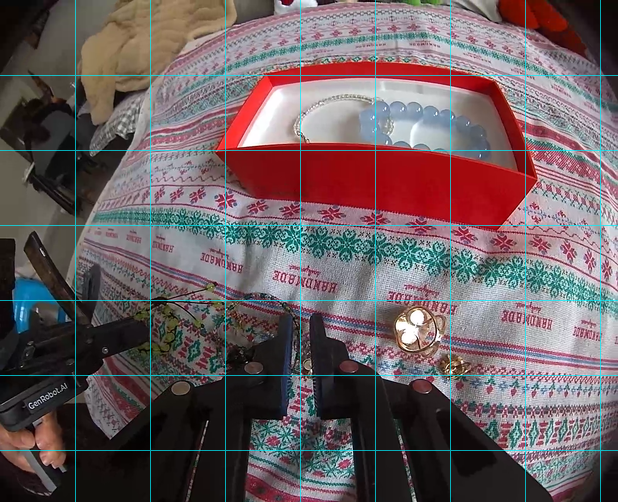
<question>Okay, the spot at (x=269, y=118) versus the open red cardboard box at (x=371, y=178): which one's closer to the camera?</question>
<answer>open red cardboard box at (x=371, y=178)</answer>
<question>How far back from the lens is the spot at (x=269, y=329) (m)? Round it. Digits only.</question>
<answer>0.14</answer>
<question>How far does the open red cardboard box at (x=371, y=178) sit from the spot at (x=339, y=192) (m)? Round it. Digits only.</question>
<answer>0.03</answer>
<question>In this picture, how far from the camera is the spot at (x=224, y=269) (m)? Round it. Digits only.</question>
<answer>0.17</answer>
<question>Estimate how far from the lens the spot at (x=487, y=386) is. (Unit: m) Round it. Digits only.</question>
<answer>0.09</answer>
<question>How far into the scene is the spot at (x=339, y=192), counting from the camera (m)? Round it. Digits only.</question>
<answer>0.14</answer>
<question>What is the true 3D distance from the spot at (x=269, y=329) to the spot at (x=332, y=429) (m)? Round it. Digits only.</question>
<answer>0.07</answer>
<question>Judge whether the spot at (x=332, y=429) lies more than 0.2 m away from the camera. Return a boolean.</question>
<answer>false</answer>
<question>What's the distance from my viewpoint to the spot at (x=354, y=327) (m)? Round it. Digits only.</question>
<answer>0.12</answer>
